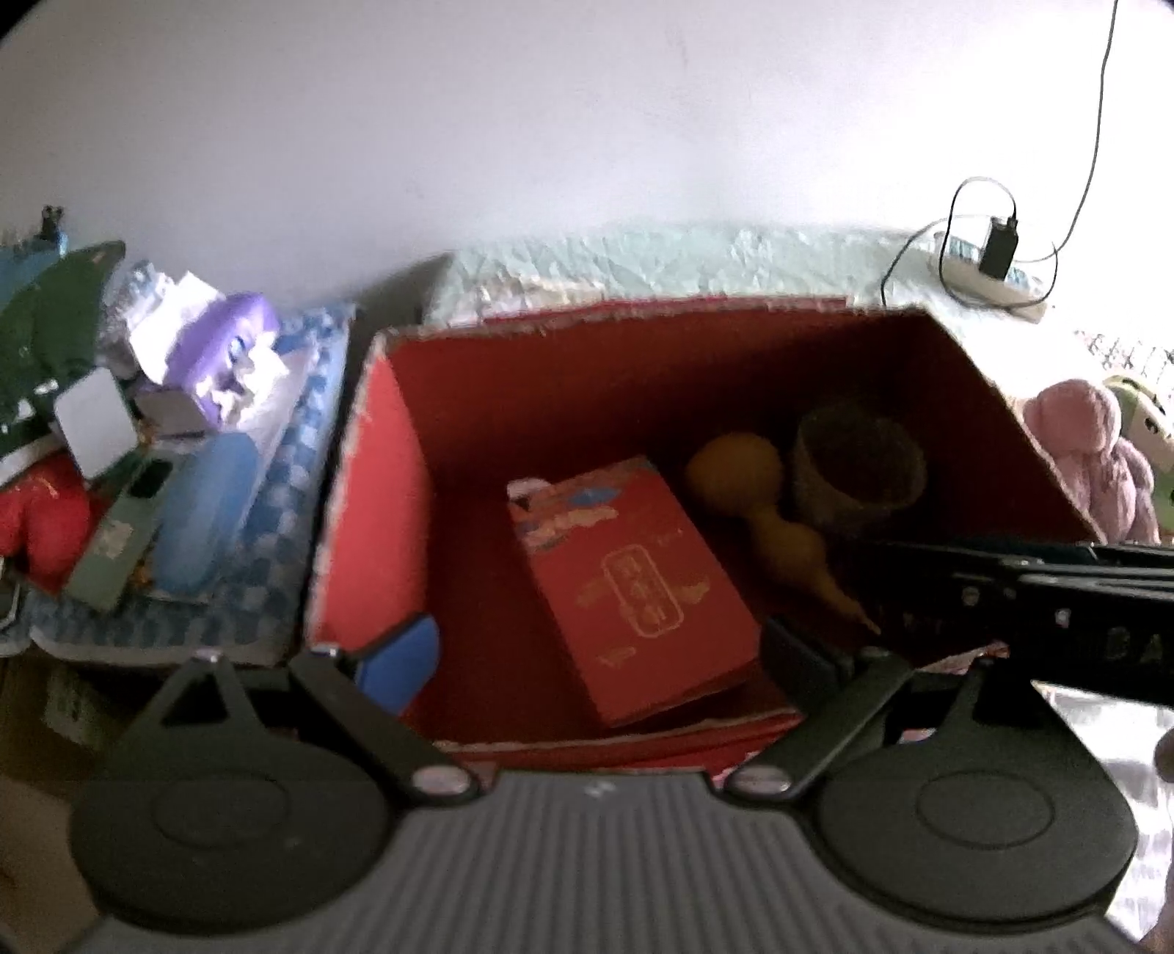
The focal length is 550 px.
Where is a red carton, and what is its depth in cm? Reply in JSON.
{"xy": [658, 630], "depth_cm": 22.9}
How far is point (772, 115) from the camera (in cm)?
49.2
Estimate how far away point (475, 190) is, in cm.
53.4
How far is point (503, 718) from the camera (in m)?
0.244
